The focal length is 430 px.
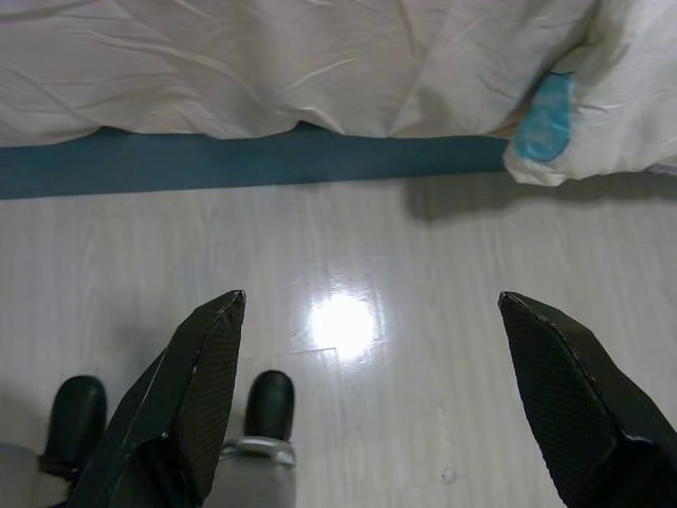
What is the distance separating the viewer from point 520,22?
349mm

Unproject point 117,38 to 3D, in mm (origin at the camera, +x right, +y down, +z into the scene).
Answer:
(-184, -162, 317)

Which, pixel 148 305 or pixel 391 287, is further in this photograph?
pixel 391 287

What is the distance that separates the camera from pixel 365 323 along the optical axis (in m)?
0.669

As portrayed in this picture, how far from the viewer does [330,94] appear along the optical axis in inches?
15.66

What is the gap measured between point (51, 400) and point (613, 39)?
0.778m

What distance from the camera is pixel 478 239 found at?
2.379 ft

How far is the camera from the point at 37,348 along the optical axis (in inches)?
22.62

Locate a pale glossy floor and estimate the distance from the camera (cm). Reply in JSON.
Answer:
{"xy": [370, 266], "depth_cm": 68.8}

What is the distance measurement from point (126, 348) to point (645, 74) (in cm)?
69.4

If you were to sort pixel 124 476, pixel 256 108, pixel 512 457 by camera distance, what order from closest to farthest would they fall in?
pixel 124 476
pixel 256 108
pixel 512 457

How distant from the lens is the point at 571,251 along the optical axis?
0.760m

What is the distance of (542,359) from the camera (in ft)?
0.290

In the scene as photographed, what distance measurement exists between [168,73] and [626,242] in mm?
816

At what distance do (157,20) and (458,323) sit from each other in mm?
588

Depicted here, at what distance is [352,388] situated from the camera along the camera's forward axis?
0.646m

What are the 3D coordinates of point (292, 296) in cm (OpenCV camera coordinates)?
(-9.5, 7.7, 65.5)

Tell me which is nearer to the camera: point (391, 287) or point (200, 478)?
point (200, 478)
